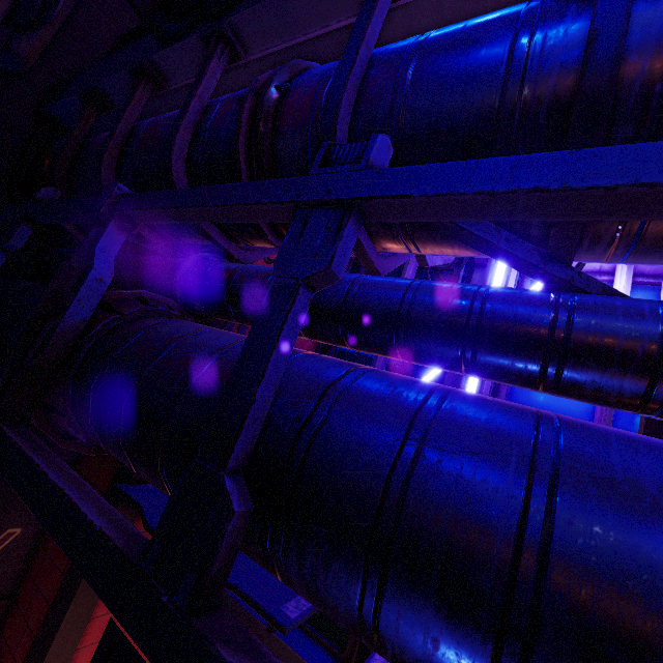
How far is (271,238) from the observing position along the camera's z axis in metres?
3.54

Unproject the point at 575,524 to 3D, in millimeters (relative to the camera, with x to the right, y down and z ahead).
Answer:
(818, 648, 1111)

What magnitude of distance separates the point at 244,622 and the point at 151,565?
9.22m

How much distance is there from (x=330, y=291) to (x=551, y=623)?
91.9 inches

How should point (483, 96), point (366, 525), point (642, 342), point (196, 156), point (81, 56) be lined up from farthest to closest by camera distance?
point (81, 56)
point (196, 156)
point (483, 96)
point (642, 342)
point (366, 525)

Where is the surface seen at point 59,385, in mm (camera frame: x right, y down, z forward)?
(-2288, 458, 2789)

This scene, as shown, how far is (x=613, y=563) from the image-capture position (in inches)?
40.1

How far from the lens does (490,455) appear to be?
52.9 inches

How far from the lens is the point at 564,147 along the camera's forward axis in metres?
1.86

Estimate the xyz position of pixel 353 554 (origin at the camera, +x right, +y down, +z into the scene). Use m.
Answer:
(0.09, 0.92, 1.37)

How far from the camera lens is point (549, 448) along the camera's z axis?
1.33 meters

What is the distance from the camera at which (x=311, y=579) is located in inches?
59.3

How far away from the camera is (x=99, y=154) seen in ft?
13.7

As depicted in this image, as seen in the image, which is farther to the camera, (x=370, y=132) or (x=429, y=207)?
(x=370, y=132)

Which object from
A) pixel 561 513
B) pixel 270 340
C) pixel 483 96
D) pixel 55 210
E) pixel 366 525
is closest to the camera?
pixel 561 513

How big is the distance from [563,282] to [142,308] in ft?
11.6

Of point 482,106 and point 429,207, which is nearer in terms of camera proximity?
point 429,207

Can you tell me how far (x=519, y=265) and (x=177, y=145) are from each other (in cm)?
337

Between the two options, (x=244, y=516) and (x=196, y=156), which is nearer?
(x=244, y=516)

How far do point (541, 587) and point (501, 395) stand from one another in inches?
310

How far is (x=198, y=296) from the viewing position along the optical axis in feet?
12.5

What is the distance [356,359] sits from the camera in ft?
34.2

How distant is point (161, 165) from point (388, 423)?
3971 mm
